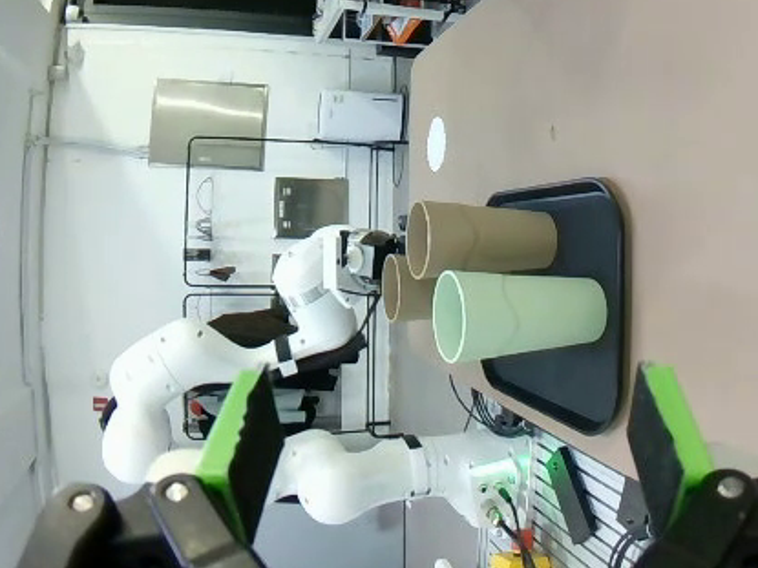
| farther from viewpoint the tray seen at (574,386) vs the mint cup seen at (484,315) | the tray |
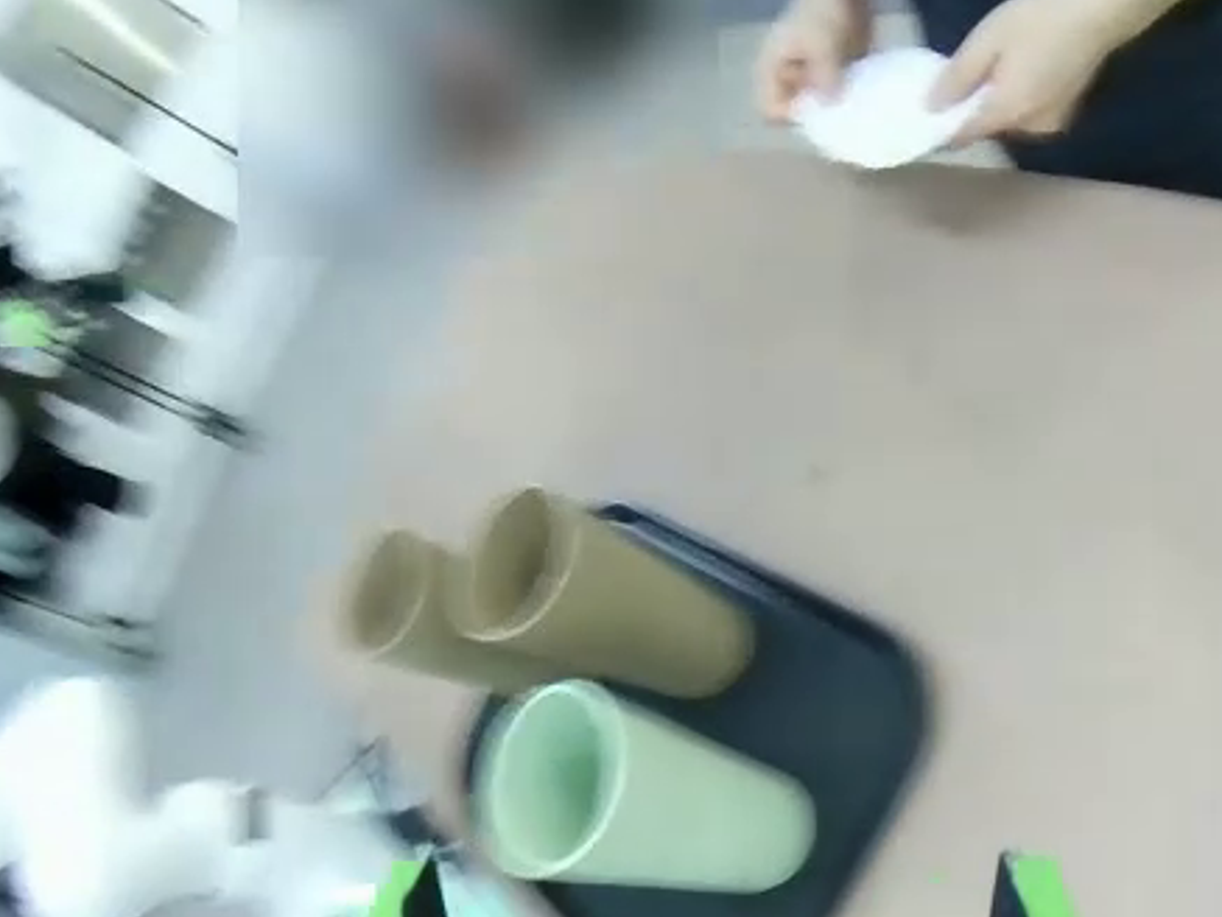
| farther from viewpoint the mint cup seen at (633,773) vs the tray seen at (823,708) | the tray |
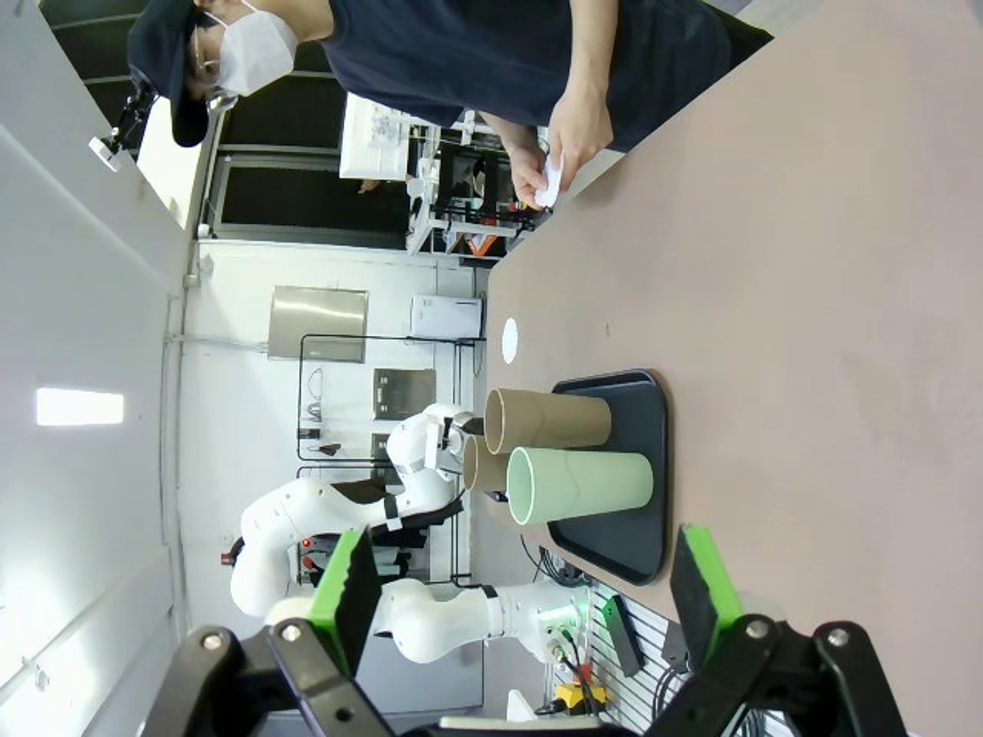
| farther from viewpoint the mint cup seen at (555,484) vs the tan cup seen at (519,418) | the tan cup |
